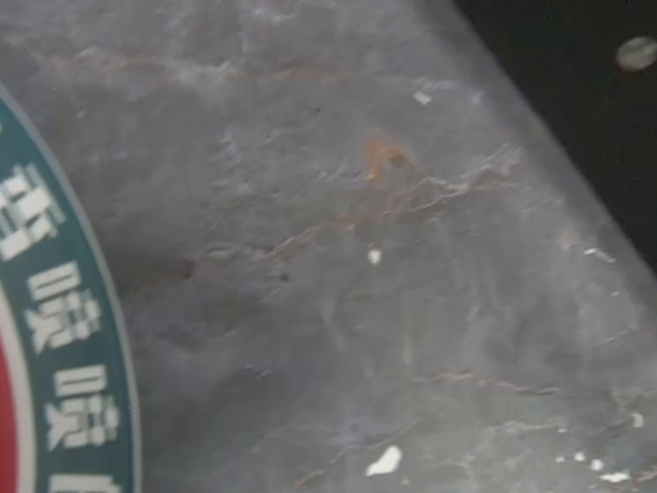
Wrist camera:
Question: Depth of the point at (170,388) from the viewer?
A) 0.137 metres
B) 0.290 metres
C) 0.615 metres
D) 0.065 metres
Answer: A

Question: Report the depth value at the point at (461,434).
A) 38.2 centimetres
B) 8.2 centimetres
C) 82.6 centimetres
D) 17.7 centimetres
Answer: D

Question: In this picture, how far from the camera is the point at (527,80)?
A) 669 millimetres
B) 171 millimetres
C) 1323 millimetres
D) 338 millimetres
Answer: B

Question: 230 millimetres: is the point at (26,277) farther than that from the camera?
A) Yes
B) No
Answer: B

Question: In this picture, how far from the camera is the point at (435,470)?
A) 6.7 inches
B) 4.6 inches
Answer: A

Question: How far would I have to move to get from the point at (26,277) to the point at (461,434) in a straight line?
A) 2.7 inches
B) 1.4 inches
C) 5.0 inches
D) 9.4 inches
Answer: C

